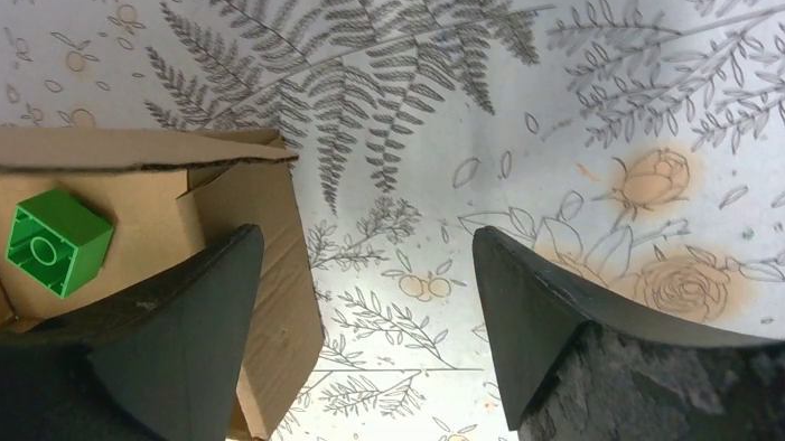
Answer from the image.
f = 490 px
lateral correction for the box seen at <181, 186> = left
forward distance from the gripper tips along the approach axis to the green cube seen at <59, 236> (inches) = 0.9
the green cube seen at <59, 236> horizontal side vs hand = left
